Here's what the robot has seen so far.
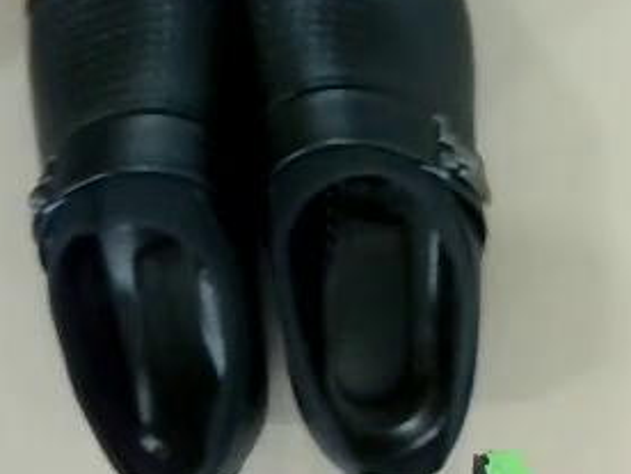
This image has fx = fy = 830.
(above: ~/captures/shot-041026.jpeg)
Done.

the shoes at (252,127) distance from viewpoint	296 millimeters.
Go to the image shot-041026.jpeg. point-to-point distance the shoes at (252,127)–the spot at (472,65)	92 millimeters.
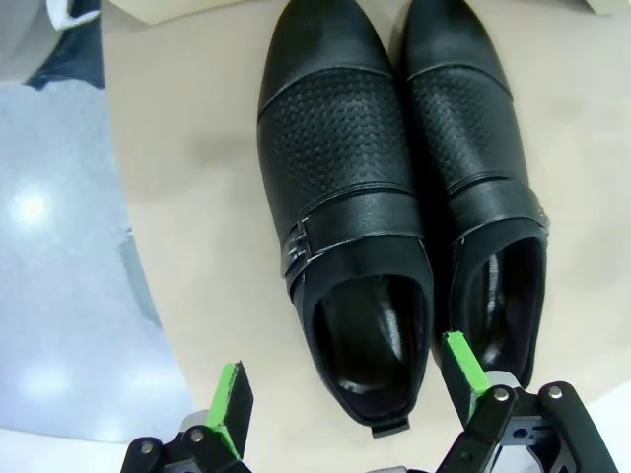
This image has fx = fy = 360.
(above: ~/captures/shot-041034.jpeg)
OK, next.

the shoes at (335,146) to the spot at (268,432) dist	280 millimeters.
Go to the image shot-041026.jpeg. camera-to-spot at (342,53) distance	282 millimeters.
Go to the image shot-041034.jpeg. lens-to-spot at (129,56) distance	214 millimeters.
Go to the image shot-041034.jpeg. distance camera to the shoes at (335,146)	181 millimeters.
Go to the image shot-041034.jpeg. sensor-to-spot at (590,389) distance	337 millimeters.
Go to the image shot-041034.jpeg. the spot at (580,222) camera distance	272 millimeters.
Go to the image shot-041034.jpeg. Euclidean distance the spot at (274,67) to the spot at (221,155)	76 millimeters.
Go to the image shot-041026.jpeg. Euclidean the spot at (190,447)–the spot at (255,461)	110 millimeters.
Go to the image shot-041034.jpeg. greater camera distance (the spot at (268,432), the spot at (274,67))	The spot at (268,432).
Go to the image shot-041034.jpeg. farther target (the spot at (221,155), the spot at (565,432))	The spot at (221,155).
